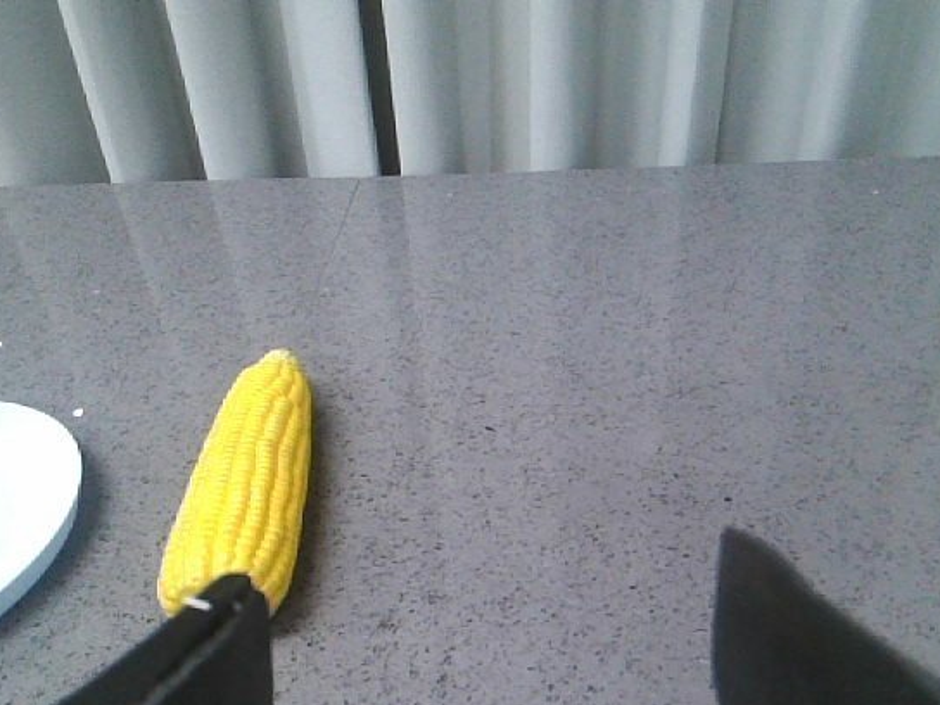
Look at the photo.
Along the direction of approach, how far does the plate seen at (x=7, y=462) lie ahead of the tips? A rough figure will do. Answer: The forward distance from the fingertips along the approach axis to the plate is 30 centimeters.
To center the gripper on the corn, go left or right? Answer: The side of the gripper that the corn is on is the left.
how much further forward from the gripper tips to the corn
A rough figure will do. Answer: The along-axis distance from the fingertips to the corn works out to 20 centimeters.
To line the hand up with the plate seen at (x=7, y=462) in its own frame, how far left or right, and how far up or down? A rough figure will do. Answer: To center the plate seen at (x=7, y=462) on the tool axis, the gripper moves 24 centimeters left and 11 centimeters down.
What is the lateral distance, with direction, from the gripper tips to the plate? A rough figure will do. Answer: To be in line with the plate, the fingertips should slide 24 centimeters left.
